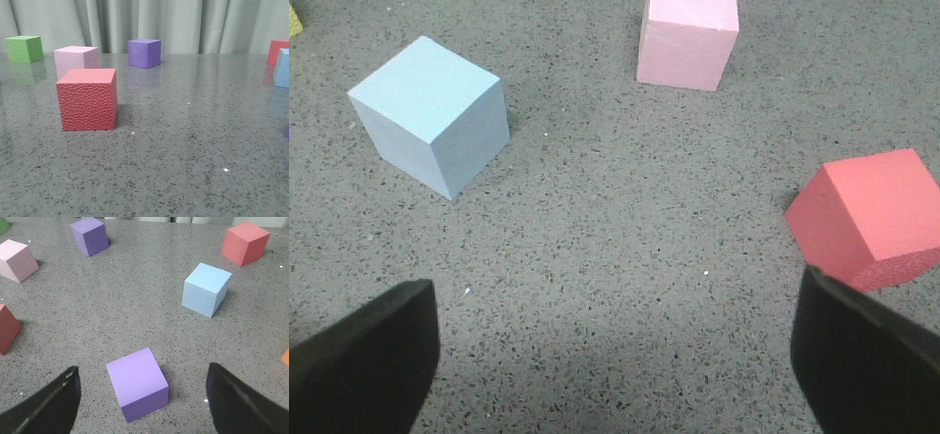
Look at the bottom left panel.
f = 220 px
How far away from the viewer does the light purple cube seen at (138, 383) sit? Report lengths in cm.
26.7 cm
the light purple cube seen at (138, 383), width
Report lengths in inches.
2.4 in
